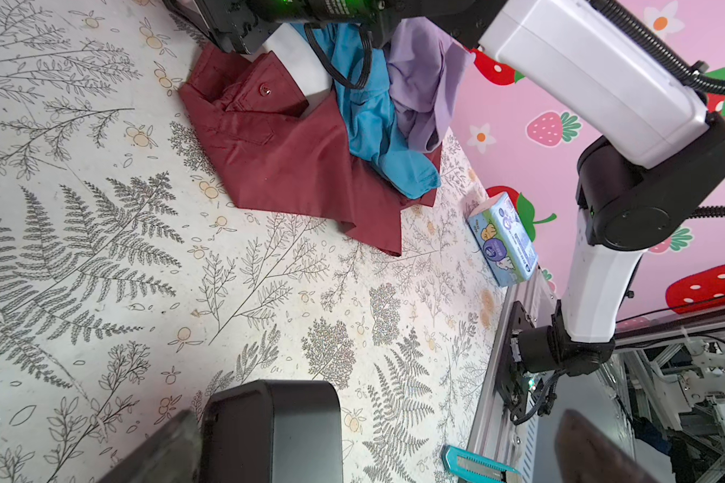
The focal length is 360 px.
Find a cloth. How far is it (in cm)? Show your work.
Position in the image: (282, 160)
Edge pixels: (187, 82), (400, 232)
Size in pixels = √((400 - 187)² + (232 - 82)²) = 261 px
Actual size ≈ 26.5 cm
Distance = focal length · actual size / size in pixels = 360 · 26.5 / 261 = 36.6 cm
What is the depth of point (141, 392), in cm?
21.9
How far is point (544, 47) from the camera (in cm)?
22.9
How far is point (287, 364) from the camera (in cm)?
29.4
